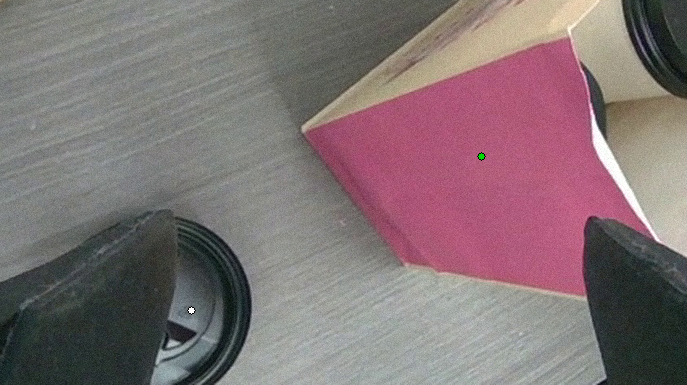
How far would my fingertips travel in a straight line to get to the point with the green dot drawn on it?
About 11.7 cm straight-line.
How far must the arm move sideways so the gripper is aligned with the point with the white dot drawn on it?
9.9 cm left, more or less.
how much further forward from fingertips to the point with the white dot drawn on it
I'd say 8.1 cm.
